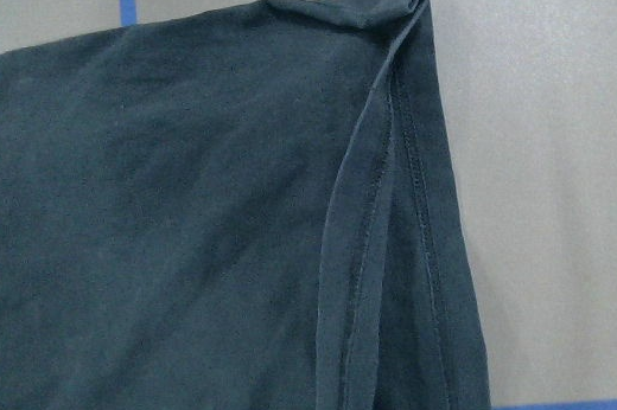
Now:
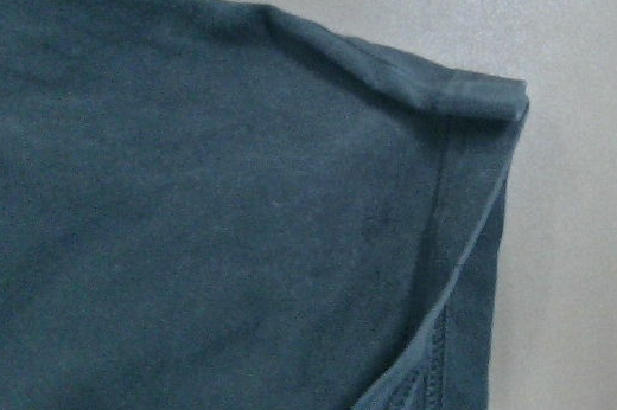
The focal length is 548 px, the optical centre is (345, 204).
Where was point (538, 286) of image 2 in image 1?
[470, 106]
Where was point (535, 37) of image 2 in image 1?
out of view
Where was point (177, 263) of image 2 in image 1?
[255, 144]
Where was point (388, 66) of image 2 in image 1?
[340, 9]
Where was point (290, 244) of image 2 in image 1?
[311, 119]
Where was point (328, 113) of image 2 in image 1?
[316, 45]
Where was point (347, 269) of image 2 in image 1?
[346, 124]
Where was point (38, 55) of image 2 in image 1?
[161, 66]
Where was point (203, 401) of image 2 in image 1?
[287, 211]
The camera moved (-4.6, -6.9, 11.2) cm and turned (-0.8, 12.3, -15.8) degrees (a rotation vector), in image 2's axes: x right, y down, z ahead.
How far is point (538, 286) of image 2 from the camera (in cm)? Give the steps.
Same point in image 1: (470, 106)
Lens distortion: small
Corrected for the turn = (470, 106) rotated by (0.8, -12.3, 15.8) degrees = (374, 122)
Disparity in x = 374 - 538 = -164 px
Pixels from centre = 374 - 345 = 29 px
Depth = (focal length · move right - pixels from centre · move ahead) / disparity = (548 · (-4.6) - 29 · 11.2) / (-164) = (-2520.8 - 324.8) / (-164) = -2845.6 / (-164) = 17.4 cm
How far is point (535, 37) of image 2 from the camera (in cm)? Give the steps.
Same point in image 1: out of view, so can't triangulate
Depth ≈ 18.3 cm
